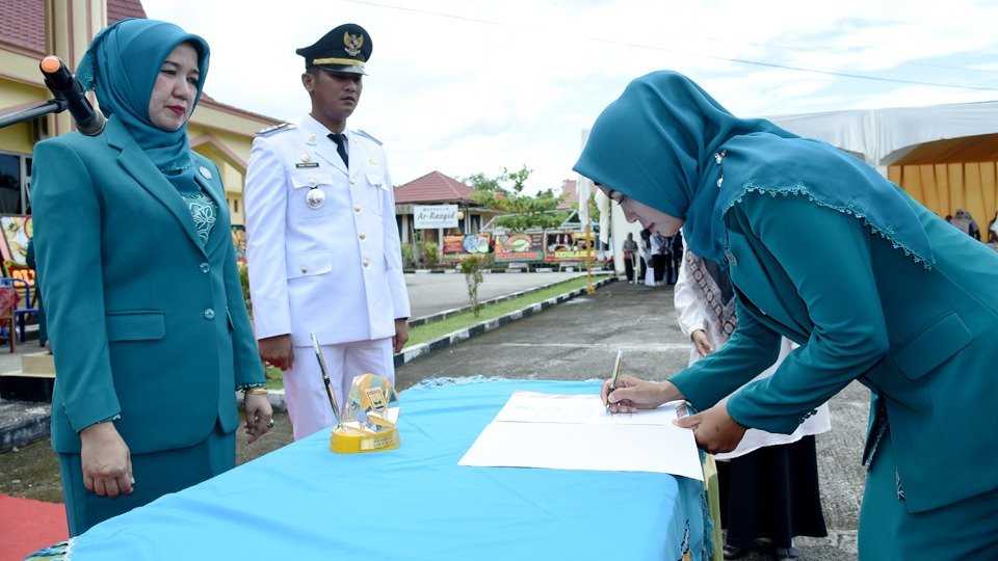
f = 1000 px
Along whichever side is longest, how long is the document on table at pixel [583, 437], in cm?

37 centimeters

